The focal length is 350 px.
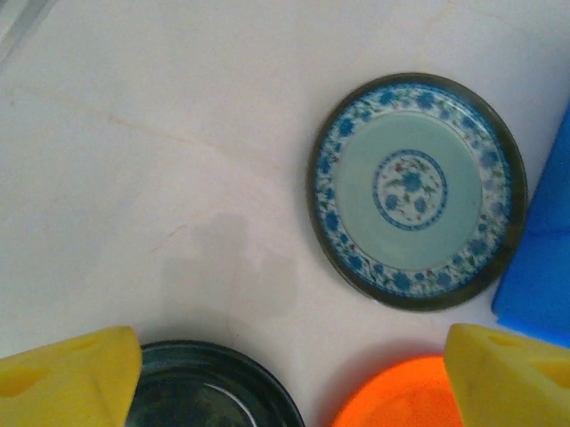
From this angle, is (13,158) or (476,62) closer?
(13,158)

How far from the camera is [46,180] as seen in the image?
194 mm

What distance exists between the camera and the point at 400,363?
0.685ft

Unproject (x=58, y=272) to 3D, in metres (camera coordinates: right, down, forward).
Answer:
(-0.126, 0.033, 0.193)

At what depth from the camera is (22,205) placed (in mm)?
192

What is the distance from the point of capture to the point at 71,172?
0.647 ft

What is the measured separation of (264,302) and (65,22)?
0.660 feet

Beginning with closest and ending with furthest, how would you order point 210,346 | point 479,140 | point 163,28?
point 210,346
point 163,28
point 479,140

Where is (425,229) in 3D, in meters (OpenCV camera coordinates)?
(0.092, 0.011, 0.229)

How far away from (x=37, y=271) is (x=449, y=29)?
30.5 cm

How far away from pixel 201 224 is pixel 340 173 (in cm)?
9.1

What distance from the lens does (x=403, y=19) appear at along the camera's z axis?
0.786 feet

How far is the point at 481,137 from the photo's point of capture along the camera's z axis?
0.233 m

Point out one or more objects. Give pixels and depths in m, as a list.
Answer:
- teal patterned plate (418, 190): 0.230 m

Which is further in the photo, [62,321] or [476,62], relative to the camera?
[476,62]

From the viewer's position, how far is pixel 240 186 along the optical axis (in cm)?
21.3

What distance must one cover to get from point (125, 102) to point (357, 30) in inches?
6.15

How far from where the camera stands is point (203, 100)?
21.2cm
